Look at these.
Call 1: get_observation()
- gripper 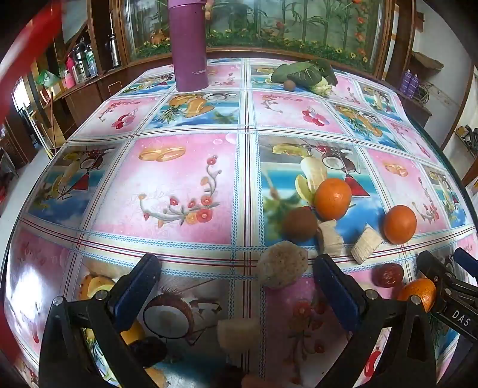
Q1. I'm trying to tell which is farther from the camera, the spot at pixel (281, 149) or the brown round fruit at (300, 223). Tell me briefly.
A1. The spot at pixel (281, 149) is further away.

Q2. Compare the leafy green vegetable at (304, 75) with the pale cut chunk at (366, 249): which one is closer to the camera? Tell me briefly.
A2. Pretty sure it's the pale cut chunk.

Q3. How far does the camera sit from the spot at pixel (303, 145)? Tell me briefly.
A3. Close to 187 millimetres.

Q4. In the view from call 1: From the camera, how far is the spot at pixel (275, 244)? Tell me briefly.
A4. Roughly 95 millimetres from the viewpoint.

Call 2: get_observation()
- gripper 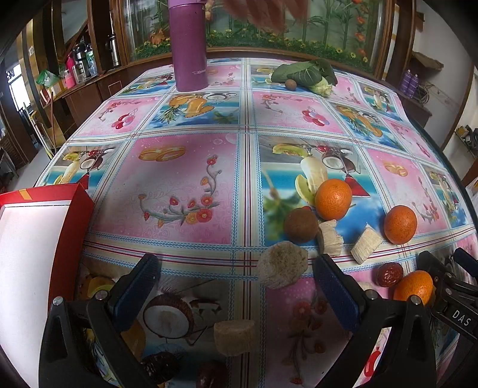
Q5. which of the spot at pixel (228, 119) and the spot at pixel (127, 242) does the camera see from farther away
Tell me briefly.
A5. The spot at pixel (228, 119) sits farther back.

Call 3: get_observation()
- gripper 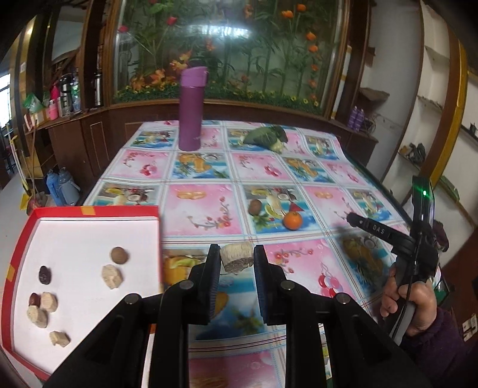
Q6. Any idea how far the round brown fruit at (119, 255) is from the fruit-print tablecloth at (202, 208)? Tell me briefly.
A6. The distance is about 161 millimetres.

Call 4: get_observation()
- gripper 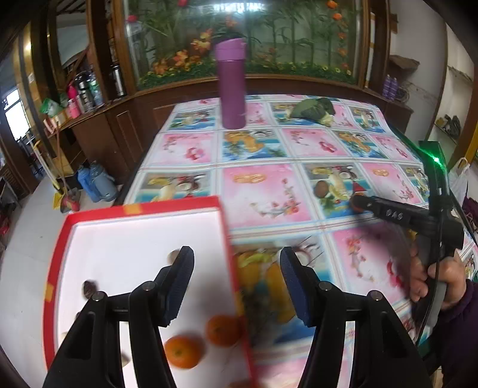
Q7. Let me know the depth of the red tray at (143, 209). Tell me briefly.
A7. I'd say 232 millimetres.

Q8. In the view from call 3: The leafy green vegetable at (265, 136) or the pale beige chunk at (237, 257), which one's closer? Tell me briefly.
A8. The pale beige chunk is closer to the camera.

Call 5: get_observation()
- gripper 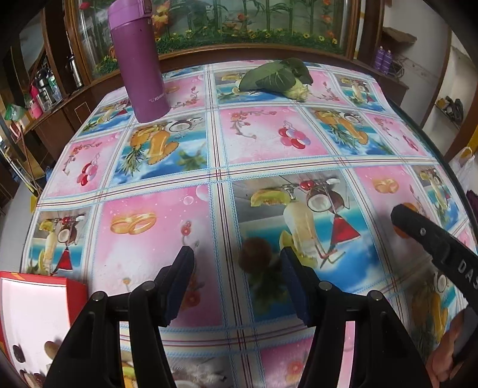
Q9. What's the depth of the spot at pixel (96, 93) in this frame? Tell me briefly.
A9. 797 millimetres or so.

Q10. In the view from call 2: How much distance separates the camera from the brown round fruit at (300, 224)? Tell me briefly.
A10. The brown round fruit at (300, 224) sits about 108 millimetres away.

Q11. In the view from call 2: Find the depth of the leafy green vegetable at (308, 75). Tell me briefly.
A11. Roughly 277 millimetres from the viewpoint.

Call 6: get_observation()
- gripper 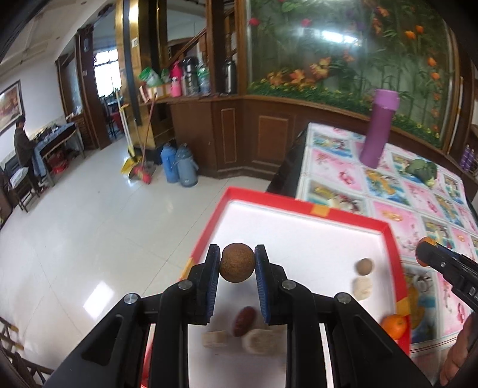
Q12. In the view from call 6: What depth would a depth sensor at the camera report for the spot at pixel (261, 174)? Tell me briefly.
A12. Around 1614 millimetres.

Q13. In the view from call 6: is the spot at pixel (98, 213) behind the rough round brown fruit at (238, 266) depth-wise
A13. Yes

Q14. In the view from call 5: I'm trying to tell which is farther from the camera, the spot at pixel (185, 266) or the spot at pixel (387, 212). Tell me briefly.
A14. My answer is the spot at pixel (387, 212).

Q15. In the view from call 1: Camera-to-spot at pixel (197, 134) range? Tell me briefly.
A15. Its depth is about 196 millimetres.

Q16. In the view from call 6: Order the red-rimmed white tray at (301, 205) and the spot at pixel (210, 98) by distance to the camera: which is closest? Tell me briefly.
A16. The red-rimmed white tray at (301, 205) sits closer.

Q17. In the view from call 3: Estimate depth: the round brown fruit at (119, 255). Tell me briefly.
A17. 189 millimetres from the camera.

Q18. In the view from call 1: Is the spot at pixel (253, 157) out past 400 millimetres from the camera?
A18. No

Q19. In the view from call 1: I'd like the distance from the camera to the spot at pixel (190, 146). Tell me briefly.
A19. That's 183 millimetres.

